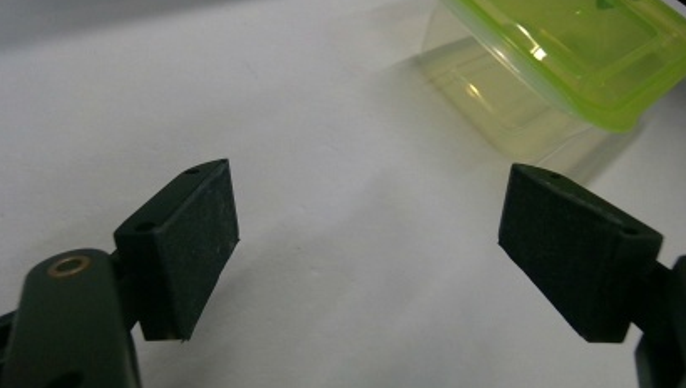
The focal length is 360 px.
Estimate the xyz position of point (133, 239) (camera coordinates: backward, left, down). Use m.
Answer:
(-0.066, 0.038, 0.008)

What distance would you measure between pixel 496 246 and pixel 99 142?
0.160 metres

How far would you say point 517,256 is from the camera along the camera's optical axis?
3.86 inches

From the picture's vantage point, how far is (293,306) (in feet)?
0.386

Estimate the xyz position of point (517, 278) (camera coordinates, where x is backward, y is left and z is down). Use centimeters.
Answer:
(-15.0, -7.3, 3.5)

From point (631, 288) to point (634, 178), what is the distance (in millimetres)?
183

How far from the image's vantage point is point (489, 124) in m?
0.198

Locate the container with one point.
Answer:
[576, 59]

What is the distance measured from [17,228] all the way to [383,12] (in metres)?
0.210

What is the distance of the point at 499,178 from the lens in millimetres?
179

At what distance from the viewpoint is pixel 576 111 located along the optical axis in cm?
13.6

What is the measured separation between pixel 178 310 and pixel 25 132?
0.101 m

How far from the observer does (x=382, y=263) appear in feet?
0.444

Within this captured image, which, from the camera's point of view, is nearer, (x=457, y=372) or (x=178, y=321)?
(x=178, y=321)

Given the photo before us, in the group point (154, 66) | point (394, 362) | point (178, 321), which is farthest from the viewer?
point (154, 66)

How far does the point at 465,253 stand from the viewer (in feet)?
0.489

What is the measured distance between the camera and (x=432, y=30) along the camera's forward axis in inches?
8.96

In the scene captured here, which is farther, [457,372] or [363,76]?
[363,76]
